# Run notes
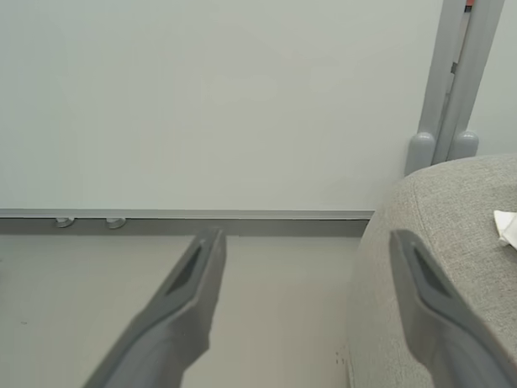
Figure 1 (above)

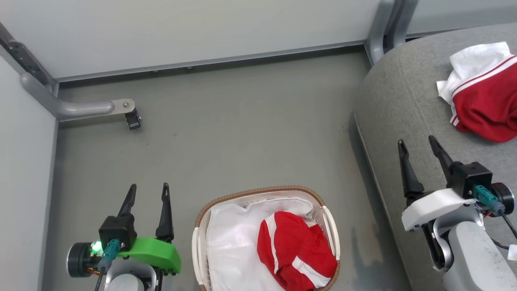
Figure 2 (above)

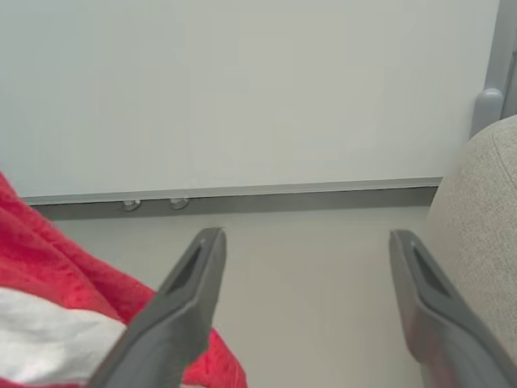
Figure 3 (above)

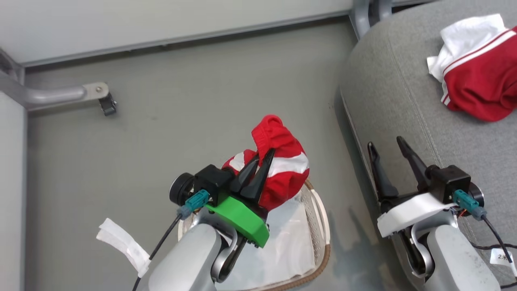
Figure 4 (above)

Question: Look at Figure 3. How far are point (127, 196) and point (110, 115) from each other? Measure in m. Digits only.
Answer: 0.193

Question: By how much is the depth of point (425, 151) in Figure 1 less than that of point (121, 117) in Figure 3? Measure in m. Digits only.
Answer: 0.115

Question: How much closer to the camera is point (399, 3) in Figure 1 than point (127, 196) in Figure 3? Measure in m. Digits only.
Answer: 0.342

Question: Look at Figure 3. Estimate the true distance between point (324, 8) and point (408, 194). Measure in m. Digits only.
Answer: 0.424

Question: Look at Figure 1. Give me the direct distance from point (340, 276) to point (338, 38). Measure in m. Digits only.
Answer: 0.411

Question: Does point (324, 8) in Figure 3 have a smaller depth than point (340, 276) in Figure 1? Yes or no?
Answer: Yes

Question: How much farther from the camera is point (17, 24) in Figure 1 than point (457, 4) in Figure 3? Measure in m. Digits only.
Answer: 0.084

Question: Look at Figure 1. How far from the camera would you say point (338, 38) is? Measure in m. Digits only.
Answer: 0.553

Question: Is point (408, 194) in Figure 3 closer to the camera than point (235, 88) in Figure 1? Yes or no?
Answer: No

